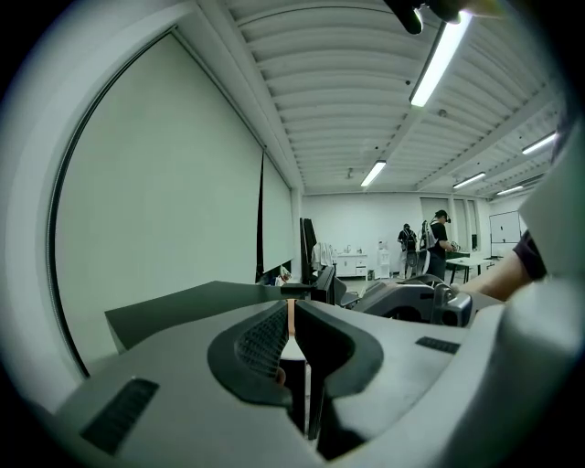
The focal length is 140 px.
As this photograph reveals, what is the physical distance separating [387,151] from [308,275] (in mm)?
3152

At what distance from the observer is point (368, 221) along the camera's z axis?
3.930 metres

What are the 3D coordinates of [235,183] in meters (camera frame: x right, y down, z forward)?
(-0.528, -0.473, 1.216)

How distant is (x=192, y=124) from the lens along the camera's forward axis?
2.124ft

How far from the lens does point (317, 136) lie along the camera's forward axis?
2002mm

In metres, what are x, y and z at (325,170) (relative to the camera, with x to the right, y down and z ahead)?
(0.852, -1.542, 3.172)

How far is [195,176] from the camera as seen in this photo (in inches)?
29.51

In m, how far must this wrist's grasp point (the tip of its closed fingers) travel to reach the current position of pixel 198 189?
0.981

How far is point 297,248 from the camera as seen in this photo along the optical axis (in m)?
3.447

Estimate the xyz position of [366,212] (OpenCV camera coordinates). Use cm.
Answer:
(237.1, -64.5, 398.5)

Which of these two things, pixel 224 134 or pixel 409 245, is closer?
pixel 224 134

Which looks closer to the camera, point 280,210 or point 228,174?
point 228,174

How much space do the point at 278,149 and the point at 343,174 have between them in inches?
82.68

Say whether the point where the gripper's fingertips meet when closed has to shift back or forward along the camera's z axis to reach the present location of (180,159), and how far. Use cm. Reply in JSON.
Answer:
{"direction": "forward", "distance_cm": 50.9}

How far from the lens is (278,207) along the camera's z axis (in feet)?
8.033

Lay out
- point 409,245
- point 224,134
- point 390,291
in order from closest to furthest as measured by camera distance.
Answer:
1. point 390,291
2. point 224,134
3. point 409,245

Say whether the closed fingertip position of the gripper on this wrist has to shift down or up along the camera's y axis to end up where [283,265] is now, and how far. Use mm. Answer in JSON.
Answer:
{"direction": "down", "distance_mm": 698}

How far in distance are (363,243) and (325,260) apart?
1.647 metres

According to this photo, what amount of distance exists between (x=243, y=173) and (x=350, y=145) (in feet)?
6.733

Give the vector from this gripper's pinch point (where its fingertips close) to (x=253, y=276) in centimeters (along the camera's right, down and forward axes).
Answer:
(-46.2, 47.4, 149.1)

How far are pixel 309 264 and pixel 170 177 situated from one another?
312.6 centimetres

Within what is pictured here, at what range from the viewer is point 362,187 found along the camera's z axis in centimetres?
398.0

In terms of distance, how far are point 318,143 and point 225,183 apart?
1.935 metres

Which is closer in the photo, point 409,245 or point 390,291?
point 390,291

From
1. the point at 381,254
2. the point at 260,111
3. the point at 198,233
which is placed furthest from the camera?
the point at 381,254

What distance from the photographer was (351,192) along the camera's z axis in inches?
159.21

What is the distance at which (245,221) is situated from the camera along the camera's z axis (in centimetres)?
141.1
